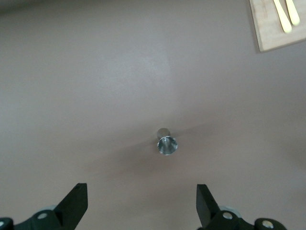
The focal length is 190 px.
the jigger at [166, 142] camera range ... 18 in
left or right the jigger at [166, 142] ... Right
